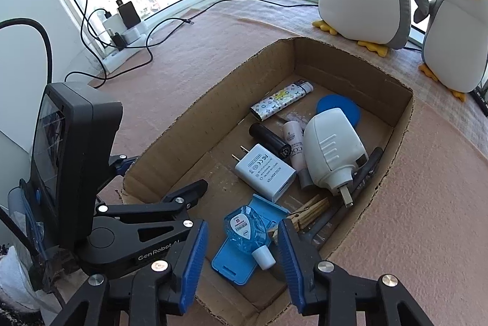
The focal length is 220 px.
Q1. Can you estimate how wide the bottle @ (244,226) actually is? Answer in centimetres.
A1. Around 2.8 cm.

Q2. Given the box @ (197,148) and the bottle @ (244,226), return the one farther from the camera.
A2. The box.

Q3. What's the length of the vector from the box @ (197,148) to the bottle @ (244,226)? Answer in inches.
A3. Around 4.0 in.

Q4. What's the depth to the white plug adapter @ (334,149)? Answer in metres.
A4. Around 0.156 m.

